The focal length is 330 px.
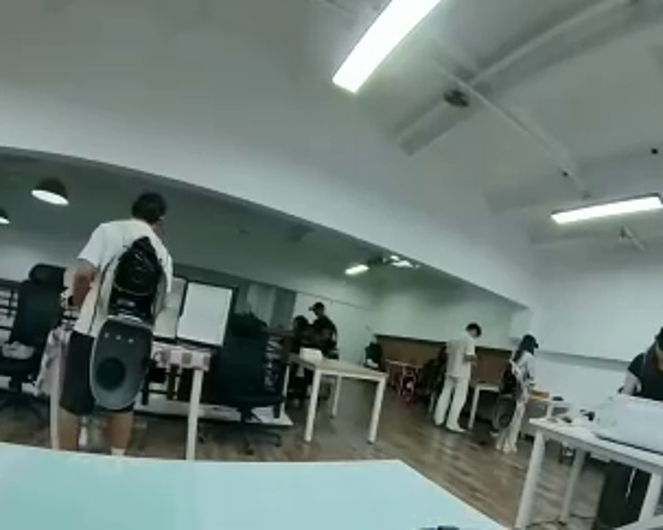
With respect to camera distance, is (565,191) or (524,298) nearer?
(565,191)

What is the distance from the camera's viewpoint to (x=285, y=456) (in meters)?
2.35

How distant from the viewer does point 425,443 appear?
3.16 m

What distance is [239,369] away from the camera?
2.75 metres

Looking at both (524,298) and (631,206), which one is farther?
(524,298)

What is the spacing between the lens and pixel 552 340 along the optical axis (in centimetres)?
400.4

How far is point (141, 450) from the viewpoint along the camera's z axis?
203.7 cm

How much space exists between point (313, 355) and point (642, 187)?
13.126 feet

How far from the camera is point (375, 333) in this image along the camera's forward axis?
6285mm

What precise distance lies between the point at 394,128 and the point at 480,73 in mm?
1374

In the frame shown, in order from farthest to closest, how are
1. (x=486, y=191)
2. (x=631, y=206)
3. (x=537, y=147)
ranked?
1. (x=486, y=191)
2. (x=537, y=147)
3. (x=631, y=206)

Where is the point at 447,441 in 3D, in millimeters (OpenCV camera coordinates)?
(1300, 2037, 3305)

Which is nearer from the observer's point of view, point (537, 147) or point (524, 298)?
point (537, 147)

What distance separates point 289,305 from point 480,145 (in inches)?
153.77

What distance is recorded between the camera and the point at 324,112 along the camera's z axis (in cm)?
375.1

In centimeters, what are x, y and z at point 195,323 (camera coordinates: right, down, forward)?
(-92.2, 35.1, 226.2)

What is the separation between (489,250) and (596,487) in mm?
3329

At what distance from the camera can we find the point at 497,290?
4.32 m

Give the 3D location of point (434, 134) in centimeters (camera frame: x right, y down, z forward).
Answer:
(102.5, -144.3, 352.8)

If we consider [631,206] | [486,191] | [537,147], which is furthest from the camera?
[486,191]

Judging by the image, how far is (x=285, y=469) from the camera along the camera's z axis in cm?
52.8

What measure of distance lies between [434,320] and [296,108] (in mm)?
4054

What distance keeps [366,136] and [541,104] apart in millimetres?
1883
